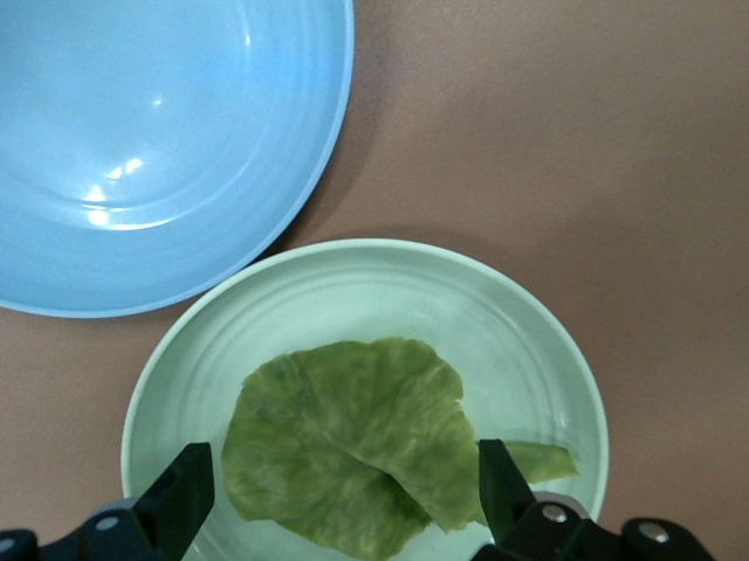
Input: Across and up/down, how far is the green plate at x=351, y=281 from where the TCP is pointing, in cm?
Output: The planar move that aligns the end effector with the green plate at x=351, y=281 is 0.1cm to the right and 5.8cm up.
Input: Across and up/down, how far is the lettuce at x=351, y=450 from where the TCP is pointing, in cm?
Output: The planar move that aligns the end effector with the lettuce at x=351, y=450 is 0.0cm to the right and 1.1cm down.
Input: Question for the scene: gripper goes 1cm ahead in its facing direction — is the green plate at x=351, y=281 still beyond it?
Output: Yep
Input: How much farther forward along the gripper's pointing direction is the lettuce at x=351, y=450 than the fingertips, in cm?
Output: The forward distance from the fingertips along the tool axis to the lettuce at x=351, y=450 is 1.9cm.
